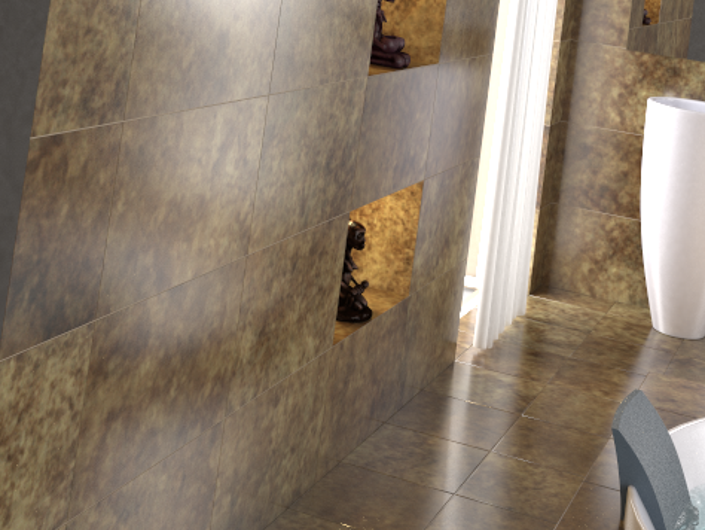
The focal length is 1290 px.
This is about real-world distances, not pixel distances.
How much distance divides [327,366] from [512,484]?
64cm

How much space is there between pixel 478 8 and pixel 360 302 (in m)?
1.06

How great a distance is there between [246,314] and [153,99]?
748 mm

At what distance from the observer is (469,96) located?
4356 mm

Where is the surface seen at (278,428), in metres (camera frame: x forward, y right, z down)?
(3.42, -0.17, 0.37)

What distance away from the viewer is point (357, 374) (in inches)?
153

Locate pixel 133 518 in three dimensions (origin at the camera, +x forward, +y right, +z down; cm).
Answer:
(282, -42, 47)

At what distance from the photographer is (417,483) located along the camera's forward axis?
3.82 meters

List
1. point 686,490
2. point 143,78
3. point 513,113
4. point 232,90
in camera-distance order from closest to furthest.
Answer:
point 143,78 < point 232,90 < point 686,490 < point 513,113

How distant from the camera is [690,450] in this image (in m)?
3.81

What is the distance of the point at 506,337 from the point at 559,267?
82cm

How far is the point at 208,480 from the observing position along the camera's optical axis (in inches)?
123

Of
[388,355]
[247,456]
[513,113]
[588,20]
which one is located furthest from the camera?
[588,20]

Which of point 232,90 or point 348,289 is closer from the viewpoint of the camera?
point 232,90

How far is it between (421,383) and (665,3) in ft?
6.66

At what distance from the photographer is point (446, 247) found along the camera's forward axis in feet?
14.6

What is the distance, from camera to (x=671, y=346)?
17.3ft

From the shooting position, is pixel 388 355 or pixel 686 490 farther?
pixel 388 355

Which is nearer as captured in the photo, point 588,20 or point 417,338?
point 417,338

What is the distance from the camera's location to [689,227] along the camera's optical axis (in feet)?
16.9

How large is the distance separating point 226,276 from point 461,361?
78.2 inches

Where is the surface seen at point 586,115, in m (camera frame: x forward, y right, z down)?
(5.65, 1.02, -0.62)

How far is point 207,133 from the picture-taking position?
8.89 ft
